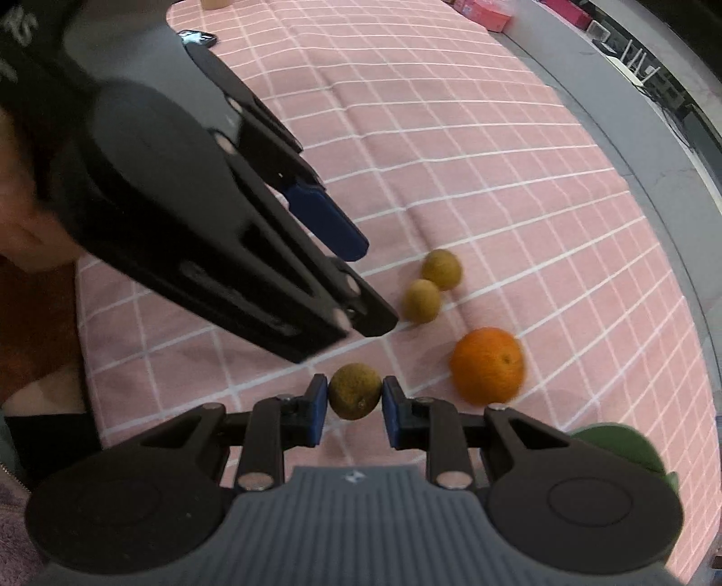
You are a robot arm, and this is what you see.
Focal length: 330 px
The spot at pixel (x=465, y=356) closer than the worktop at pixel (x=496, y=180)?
Yes.
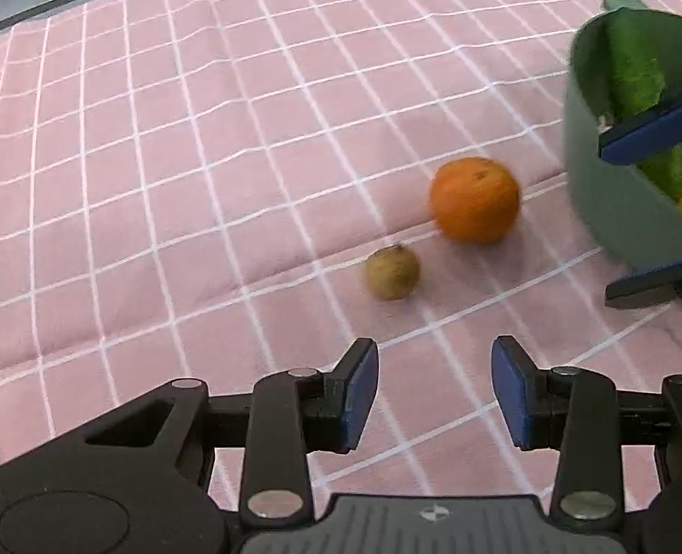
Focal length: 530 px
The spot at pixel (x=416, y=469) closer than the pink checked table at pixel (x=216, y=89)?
Yes.
